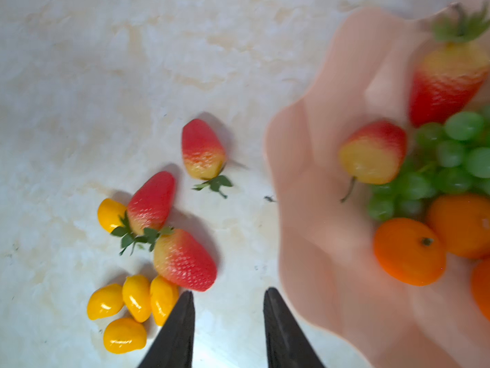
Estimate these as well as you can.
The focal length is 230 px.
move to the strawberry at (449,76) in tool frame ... Right 14.7 cm, then up 7.3 cm, then forward 10.5 cm
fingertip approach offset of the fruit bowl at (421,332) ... 3.1 cm
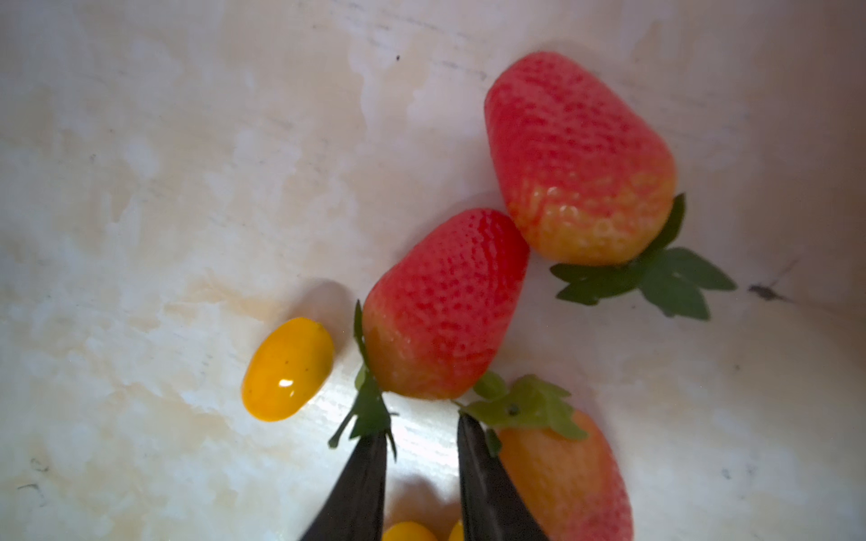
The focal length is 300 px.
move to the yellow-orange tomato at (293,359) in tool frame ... Left 4.3 cm, then up 1.8 cm, then forward 1.2 cm
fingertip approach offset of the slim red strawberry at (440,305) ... 0.8 cm
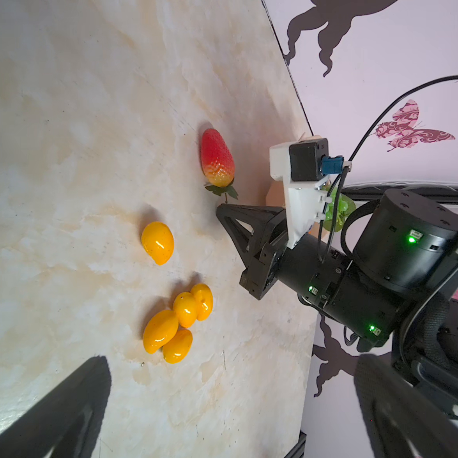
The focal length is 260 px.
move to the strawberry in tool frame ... Left 1.2 cm, then up 1.4 cm, then forward 22.7 cm
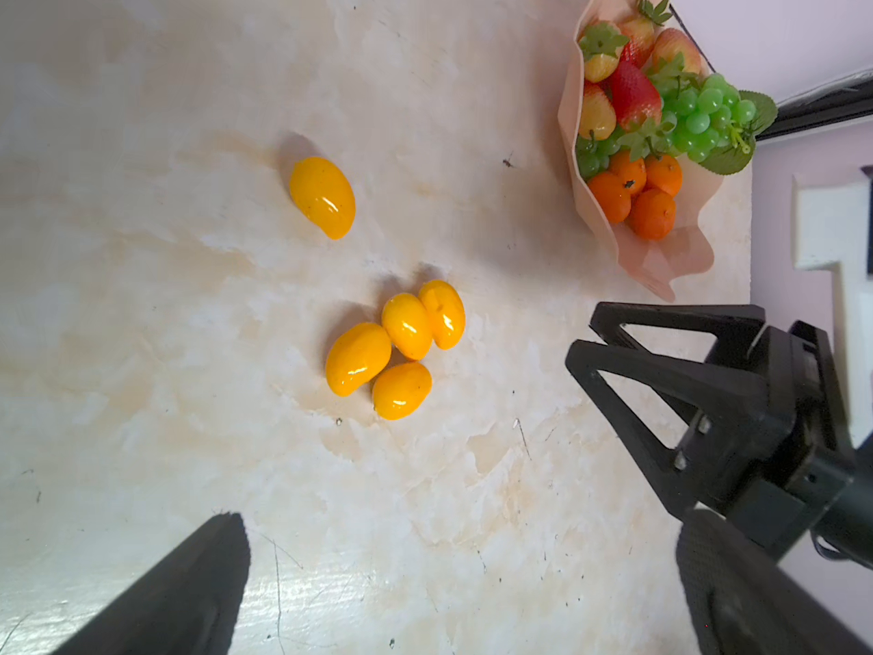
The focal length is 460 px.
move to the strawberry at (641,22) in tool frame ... Right 15.1 cm, then up 9.6 cm, then forward 36.1 cm
